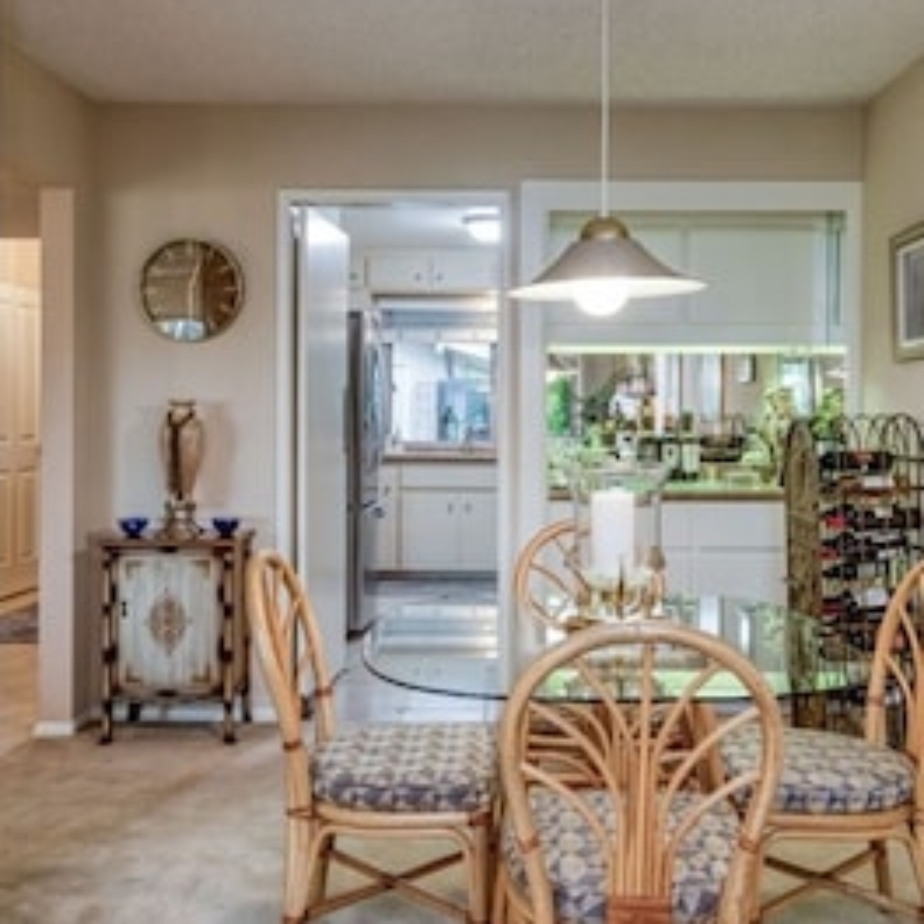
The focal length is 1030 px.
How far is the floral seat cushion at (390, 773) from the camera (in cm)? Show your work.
Endpoints: (310, 770), (494, 770)
Physical span ≈ 39.1 cm
Span in the image = 494 − 310 = 184 px
Distance from the camera = focal length × physical span / span in the image = 1030 × 39.1 / 184 = 218.9 cm
